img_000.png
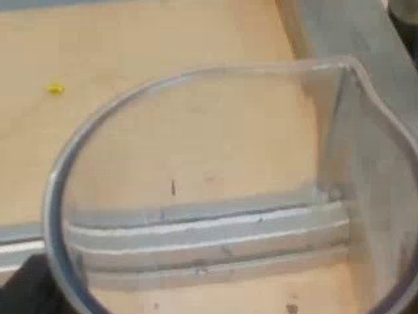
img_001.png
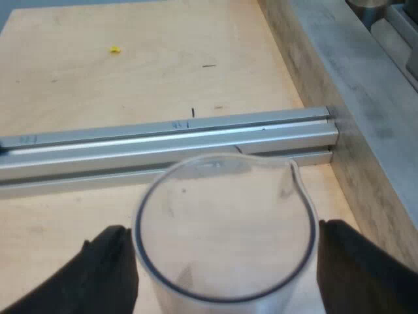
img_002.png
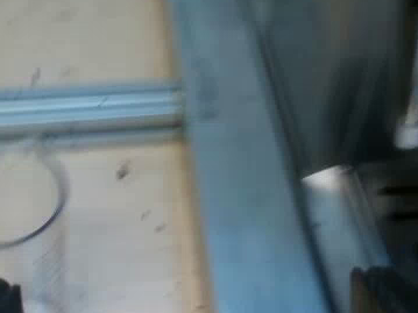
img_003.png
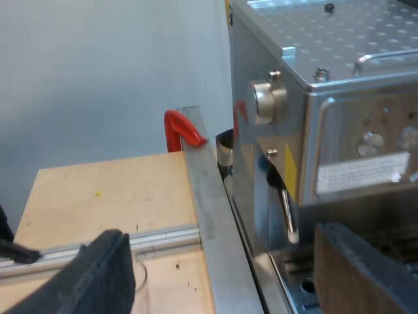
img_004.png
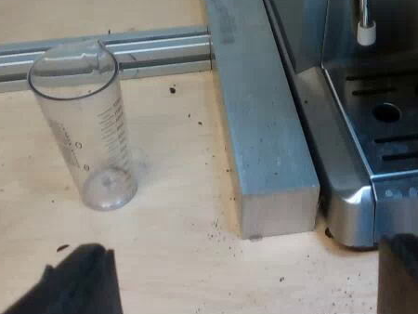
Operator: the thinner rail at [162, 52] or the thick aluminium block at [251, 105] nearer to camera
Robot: The thick aluminium block
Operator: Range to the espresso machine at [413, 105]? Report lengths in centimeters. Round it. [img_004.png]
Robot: About 38 centimetres
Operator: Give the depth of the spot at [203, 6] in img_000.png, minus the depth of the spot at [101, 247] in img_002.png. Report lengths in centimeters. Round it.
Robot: 18 centimetres
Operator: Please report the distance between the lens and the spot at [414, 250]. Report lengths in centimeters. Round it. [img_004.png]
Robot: About 10 centimetres
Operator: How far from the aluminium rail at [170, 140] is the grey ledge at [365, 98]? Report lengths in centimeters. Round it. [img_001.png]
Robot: About 13 centimetres
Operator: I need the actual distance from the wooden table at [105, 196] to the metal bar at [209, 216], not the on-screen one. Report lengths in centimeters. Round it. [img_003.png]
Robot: About 22 centimetres
